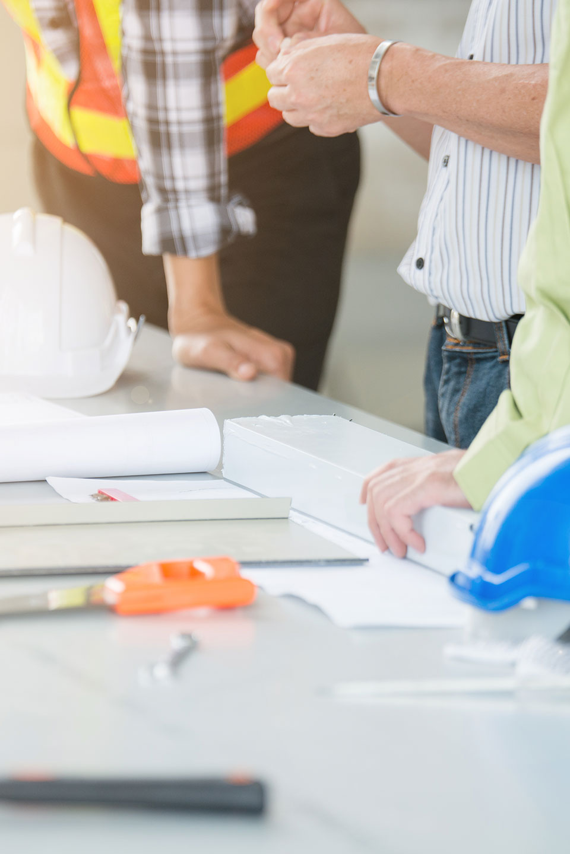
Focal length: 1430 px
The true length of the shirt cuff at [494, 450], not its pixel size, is 0.11 meters.
